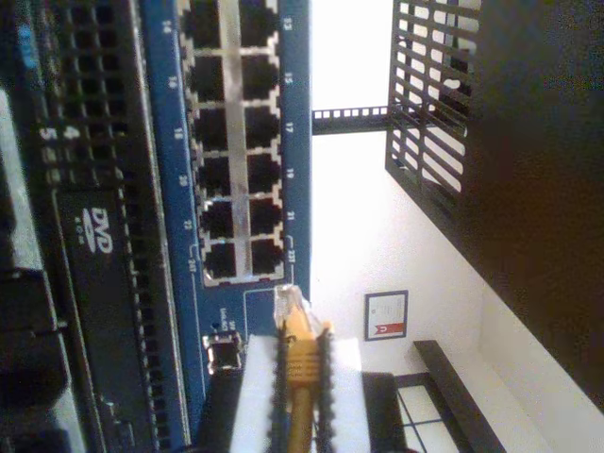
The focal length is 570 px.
- depth gap the spot at x=440, y=327 vs the spot at x=285, y=114: 305.7 centimeters
- the spot at x=44, y=353 range from camera: 16.6 centimeters
- the spot at x=367, y=204 distance from lens: 278.8 centimeters
- the spot at x=508, y=410 depth: 299.0 centimeters
- Distance (the spot at x=440, y=327, the spot at x=285, y=114): 320.3 centimeters
- the spot at x=46, y=365 depth from viewpoint: 16.8 centimeters
